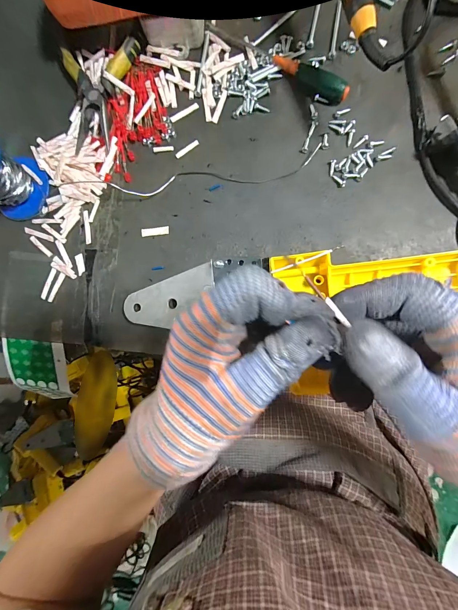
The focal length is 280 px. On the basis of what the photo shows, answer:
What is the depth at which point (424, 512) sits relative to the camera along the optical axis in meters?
0.308

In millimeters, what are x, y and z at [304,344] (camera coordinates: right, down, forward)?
(34, 18, 128)

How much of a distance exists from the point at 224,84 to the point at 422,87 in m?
0.179

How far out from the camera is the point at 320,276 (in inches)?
9.64

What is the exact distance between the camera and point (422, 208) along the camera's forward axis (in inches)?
9.96

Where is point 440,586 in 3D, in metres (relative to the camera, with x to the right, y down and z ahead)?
(0.121, 0.161, 0.162)

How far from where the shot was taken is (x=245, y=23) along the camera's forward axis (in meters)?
0.275

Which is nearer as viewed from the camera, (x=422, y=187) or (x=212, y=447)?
(x=212, y=447)

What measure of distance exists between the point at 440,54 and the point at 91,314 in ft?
1.325

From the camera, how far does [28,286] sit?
29.6 centimetres

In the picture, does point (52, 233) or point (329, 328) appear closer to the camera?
point (329, 328)

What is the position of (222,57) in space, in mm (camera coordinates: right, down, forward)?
(-6, -241, 277)

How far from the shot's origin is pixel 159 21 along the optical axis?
25.7 centimetres

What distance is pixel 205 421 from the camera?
0.437 ft

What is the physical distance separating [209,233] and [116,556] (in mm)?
286

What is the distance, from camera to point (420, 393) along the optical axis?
4.66 inches

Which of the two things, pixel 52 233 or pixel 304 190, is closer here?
pixel 304 190

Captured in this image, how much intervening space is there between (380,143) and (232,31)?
18.0 cm

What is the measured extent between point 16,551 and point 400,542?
27.1cm

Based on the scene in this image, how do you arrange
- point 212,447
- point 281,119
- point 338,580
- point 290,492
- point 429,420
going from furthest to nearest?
point 281,119, point 290,492, point 338,580, point 212,447, point 429,420

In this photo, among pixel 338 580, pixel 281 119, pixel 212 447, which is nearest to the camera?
pixel 212 447

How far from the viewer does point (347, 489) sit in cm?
27.6

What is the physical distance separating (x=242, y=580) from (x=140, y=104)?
0.382 meters
